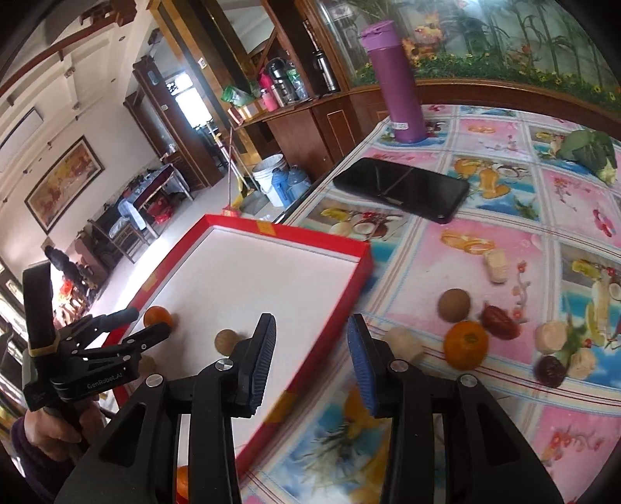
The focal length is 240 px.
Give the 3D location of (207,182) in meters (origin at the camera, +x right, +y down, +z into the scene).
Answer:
(-1.561, -1.187, 3.332)

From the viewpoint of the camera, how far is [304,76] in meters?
1.147

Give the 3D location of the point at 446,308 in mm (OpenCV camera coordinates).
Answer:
(94, 34, 141)

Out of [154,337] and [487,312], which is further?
[154,337]

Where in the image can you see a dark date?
(549, 371)

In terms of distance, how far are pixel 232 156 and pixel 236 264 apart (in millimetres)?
2162

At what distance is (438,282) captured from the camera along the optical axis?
0.563 ft

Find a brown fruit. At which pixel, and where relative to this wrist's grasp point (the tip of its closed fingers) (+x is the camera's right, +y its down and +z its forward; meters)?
[454, 305], offset (0.098, -0.005, 0.008)

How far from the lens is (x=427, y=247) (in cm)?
19.9

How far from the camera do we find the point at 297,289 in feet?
0.705

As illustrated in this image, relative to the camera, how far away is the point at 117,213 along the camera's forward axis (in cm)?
324.9

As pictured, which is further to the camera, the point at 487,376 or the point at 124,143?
the point at 124,143

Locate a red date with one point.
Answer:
[501, 322]

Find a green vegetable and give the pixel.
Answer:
(592, 151)

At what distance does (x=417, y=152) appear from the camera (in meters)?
0.319

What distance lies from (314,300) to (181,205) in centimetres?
393.9

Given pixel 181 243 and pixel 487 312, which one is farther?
pixel 181 243

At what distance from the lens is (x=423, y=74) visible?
0.809m

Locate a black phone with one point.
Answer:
[402,188]

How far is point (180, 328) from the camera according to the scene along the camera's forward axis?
23.0cm

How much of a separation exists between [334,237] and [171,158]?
4.368 metres

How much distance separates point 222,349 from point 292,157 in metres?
1.644

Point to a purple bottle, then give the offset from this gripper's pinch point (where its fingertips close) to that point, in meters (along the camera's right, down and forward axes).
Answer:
[396, 83], offset (0.138, -0.314, 0.154)
